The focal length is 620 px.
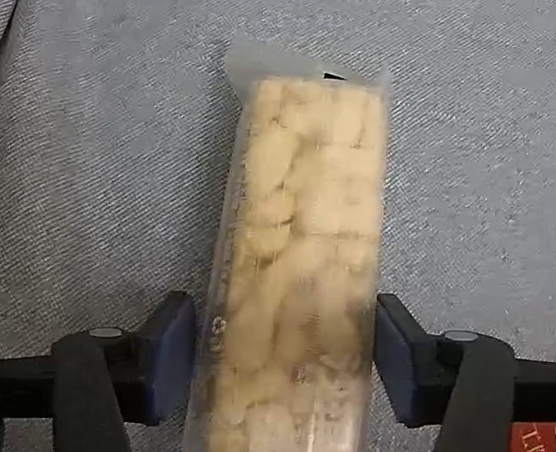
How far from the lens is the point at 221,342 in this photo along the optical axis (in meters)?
0.136

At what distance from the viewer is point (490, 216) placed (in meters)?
0.195

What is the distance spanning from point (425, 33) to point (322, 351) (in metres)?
0.128

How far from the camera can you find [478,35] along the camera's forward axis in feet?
0.697

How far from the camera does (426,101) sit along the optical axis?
20.1 centimetres

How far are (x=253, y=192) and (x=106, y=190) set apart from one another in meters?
0.052

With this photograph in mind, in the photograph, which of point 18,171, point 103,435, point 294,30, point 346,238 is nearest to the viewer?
point 103,435

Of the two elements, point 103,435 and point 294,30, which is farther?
point 294,30

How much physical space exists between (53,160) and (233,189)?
60 mm

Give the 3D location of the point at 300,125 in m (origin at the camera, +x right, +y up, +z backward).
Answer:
(0.006, 0.025, -0.152)

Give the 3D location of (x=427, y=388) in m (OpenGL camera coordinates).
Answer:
(0.025, -0.027, -0.099)

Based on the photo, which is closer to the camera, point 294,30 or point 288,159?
point 288,159

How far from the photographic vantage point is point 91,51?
0.607 ft

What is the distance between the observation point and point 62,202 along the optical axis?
17.0 cm

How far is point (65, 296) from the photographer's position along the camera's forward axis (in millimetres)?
163

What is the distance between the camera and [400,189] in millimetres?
192

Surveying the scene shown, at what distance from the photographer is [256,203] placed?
0.145 meters

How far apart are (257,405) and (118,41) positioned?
12.3 cm

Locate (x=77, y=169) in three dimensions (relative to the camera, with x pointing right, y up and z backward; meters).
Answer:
(-0.058, 0.016, -0.173)

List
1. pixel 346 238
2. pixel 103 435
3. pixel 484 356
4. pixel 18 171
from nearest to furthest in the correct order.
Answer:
pixel 103 435 < pixel 484 356 < pixel 346 238 < pixel 18 171

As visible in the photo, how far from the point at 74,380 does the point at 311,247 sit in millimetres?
71

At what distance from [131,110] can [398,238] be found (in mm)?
90

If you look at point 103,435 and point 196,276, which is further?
point 196,276
